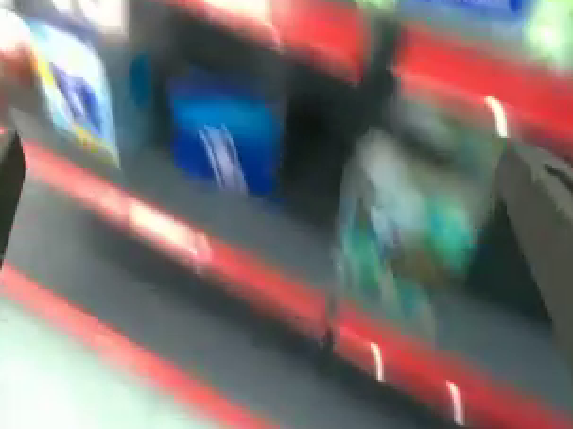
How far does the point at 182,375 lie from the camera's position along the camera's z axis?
111.9 cm

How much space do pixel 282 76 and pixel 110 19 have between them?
0.290 meters

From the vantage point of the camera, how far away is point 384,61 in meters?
0.488

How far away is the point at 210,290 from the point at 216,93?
0.524m

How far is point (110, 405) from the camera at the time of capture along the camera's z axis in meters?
1.215

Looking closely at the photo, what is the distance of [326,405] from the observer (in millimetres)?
1089

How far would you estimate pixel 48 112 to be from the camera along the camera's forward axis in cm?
100.4

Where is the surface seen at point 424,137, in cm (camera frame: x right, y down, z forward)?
(14.3, -8.3, 67.9)

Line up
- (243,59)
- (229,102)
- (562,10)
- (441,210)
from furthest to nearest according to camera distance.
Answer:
(243,59) > (229,102) > (441,210) > (562,10)

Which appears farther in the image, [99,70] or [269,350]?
[269,350]

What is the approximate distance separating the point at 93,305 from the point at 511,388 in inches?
31.06

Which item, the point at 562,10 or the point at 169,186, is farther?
the point at 169,186

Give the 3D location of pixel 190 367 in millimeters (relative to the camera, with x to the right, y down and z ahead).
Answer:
(-178, 276, 1127)

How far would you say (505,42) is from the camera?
45.2cm

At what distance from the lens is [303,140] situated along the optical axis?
0.964 m

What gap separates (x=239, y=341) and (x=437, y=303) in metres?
0.522

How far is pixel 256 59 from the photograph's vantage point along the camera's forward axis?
38.62 inches

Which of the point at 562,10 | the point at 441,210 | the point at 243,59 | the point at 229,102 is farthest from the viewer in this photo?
the point at 243,59

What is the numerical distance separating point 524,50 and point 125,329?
3.035 ft

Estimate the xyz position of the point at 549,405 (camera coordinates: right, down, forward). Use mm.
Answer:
(276, 203, 709)

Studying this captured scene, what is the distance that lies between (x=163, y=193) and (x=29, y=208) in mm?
610

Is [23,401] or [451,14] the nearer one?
[451,14]

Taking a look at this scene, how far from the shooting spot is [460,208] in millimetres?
631
